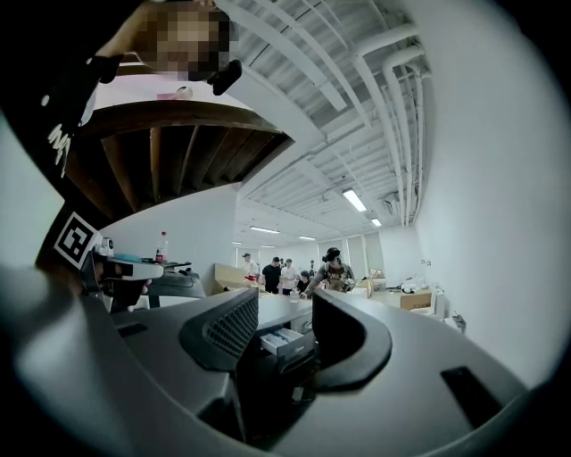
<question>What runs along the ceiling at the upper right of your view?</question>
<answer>White pipes run along the ceiling there.</answer>
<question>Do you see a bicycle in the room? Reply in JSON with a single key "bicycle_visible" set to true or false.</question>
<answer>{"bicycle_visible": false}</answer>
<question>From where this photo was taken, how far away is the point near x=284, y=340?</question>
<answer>About 1.6 ft.</answer>
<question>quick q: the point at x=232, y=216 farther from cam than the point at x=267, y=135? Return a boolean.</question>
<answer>True</answer>
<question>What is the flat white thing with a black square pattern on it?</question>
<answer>A printed square marker tag</answer>
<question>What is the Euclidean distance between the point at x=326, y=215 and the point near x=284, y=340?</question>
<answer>About 12.8 ft.</answer>
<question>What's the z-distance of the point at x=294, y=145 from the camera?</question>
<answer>About 4.4 ft.</answer>
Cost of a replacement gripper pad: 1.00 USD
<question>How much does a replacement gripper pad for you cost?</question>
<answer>1.00 USD</answer>
